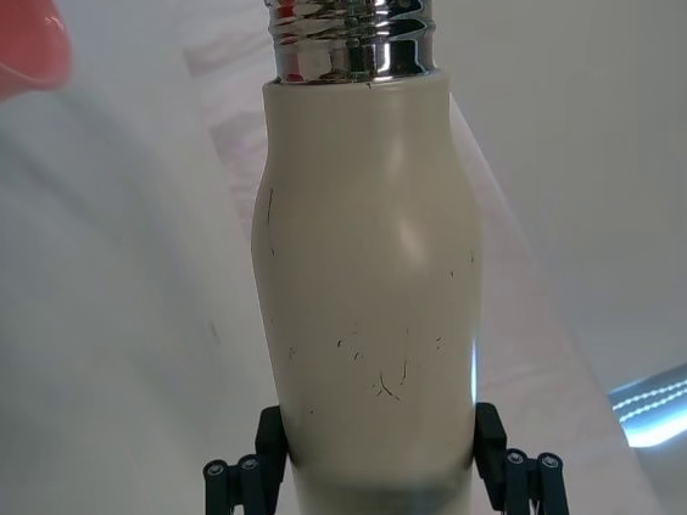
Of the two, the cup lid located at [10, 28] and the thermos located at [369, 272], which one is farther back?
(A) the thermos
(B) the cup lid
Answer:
B
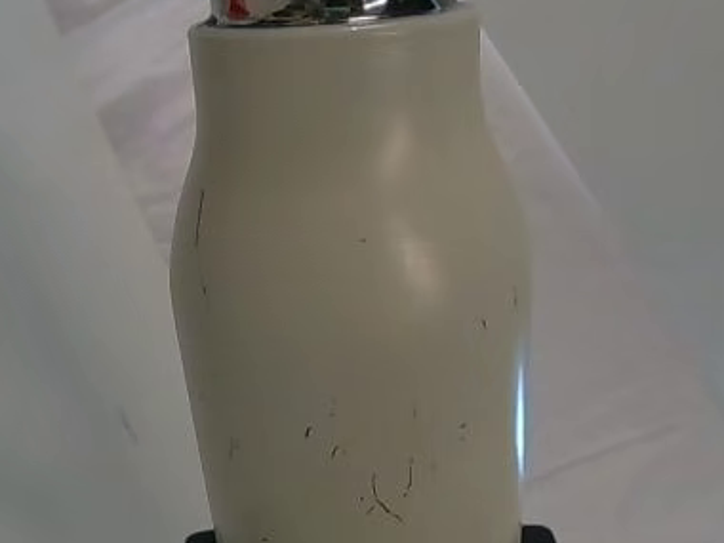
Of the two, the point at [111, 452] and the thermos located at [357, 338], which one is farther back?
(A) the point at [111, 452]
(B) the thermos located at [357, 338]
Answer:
A
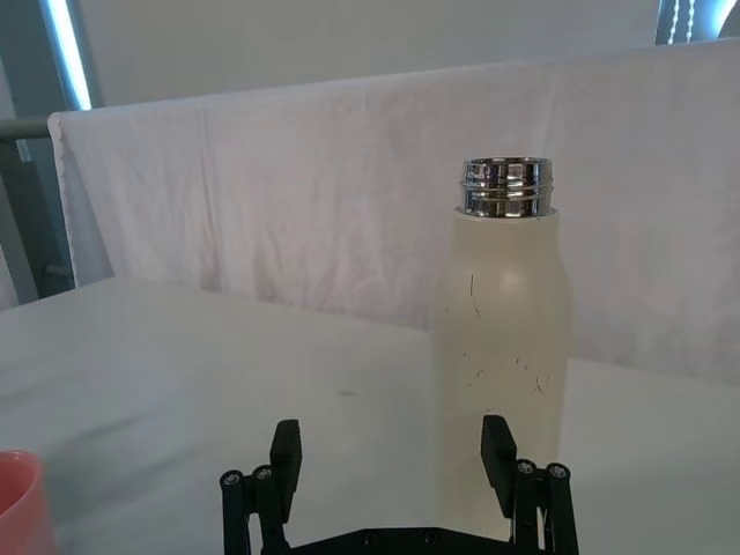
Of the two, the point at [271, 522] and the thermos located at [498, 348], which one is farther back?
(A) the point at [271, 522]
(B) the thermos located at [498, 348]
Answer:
B
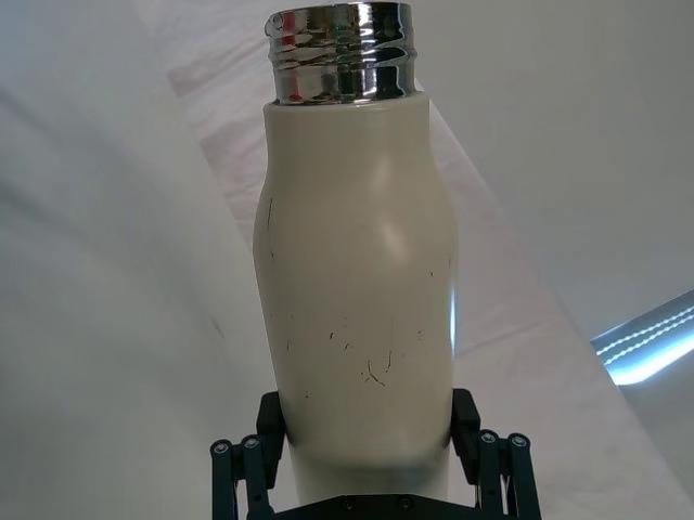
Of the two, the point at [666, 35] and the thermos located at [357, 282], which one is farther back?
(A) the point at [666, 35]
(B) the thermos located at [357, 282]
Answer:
A
